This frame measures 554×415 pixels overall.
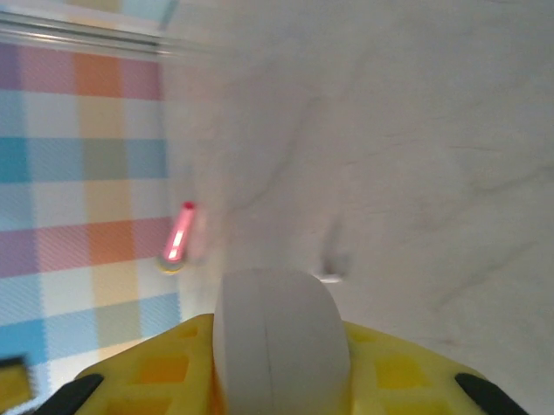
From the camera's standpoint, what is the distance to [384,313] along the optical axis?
0.22m

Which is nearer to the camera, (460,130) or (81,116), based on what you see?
(460,130)

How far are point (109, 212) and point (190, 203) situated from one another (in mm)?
259

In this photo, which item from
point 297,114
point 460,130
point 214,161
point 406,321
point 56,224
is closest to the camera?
point 460,130

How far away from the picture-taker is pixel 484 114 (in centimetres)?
15.6

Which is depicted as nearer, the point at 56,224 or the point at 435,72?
the point at 435,72

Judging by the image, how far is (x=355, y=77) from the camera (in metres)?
0.23

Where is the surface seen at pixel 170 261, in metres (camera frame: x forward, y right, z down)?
(0.622, -0.193, 0.099)

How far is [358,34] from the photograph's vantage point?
0.723 feet

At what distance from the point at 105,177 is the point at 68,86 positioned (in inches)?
7.67

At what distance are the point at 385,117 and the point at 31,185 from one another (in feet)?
2.28

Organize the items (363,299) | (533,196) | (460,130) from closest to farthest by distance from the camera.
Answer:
(533,196) → (460,130) → (363,299)

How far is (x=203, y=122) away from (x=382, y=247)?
0.37 metres

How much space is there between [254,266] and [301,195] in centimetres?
12.7

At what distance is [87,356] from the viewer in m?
0.69

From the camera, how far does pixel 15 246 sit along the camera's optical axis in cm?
63.4

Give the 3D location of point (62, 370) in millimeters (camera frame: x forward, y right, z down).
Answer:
(667, -424, 321)

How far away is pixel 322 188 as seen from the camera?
266mm

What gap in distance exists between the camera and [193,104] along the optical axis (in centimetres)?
53.3

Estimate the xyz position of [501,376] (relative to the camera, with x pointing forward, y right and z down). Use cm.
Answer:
(15.9, 10.4, 7.9)

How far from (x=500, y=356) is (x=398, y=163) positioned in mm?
109

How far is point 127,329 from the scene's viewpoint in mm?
728

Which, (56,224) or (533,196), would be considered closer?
(533,196)
